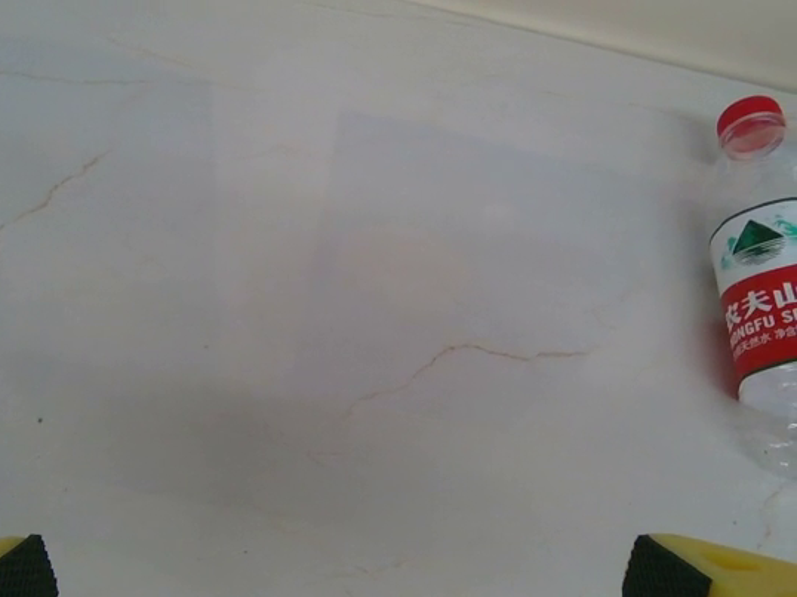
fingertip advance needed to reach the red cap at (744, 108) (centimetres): 30.2
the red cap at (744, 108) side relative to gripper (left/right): right
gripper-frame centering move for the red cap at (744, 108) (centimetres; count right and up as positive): [24.5, 5.2]
